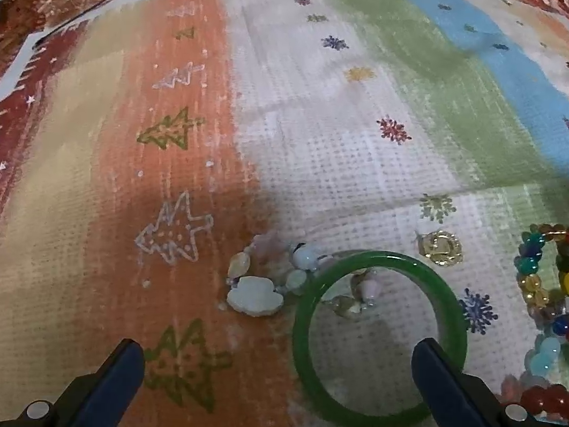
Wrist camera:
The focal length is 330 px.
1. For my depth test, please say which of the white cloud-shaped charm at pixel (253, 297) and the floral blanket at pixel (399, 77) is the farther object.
The floral blanket.
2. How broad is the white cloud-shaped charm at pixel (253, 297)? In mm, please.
23 mm.
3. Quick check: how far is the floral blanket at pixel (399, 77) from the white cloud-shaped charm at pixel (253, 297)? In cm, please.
19.3 cm.
